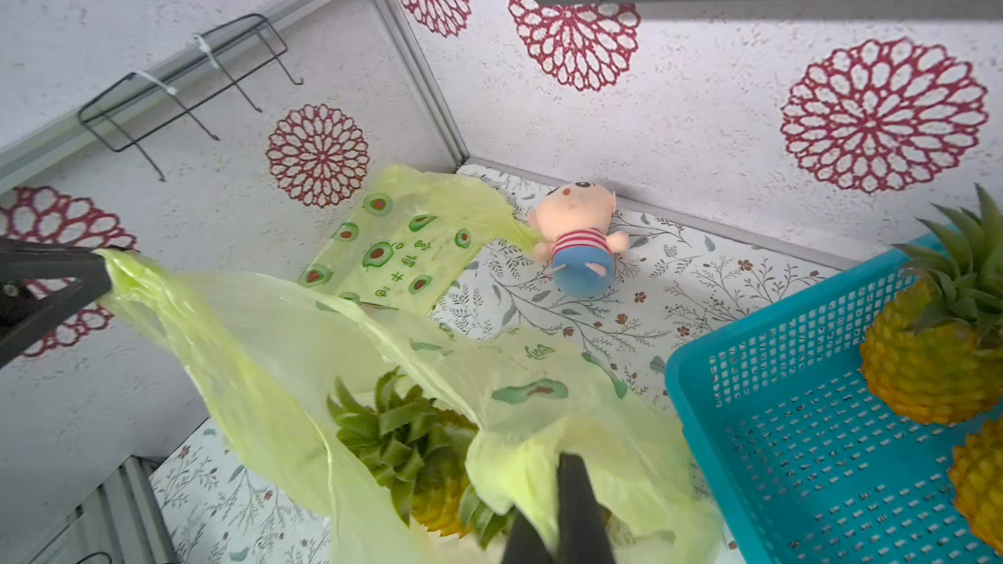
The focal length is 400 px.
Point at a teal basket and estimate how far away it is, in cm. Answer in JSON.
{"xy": [824, 472], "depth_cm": 38.7}
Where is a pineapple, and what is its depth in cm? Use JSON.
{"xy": [948, 342], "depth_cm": 31.8}
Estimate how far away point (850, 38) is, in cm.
38.6
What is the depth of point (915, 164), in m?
0.427
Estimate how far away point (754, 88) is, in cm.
46.8
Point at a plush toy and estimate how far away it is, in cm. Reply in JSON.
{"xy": [572, 215], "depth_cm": 57.5}
